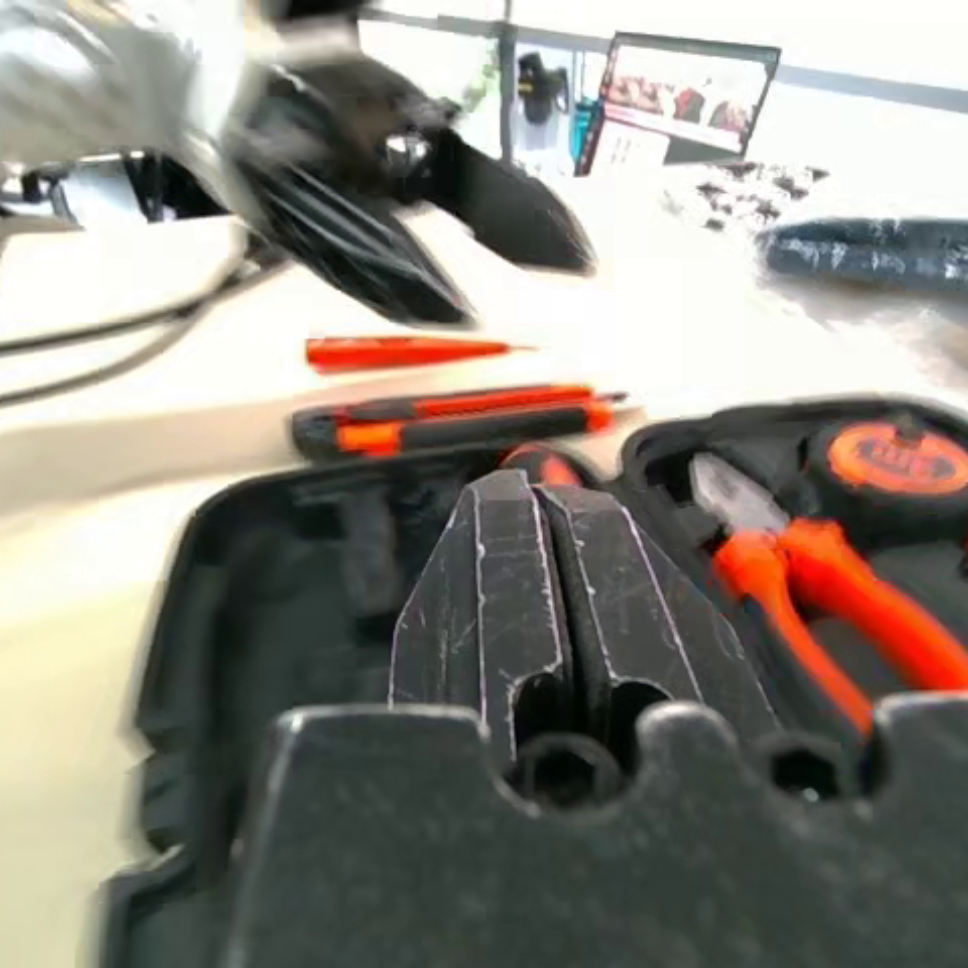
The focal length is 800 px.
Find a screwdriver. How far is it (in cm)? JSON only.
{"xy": [335, 353], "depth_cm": 40.8}
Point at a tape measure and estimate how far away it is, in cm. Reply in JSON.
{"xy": [896, 482], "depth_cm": 25.9}
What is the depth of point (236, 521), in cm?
25.8
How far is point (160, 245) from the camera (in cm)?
58.1
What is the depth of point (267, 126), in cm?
23.6
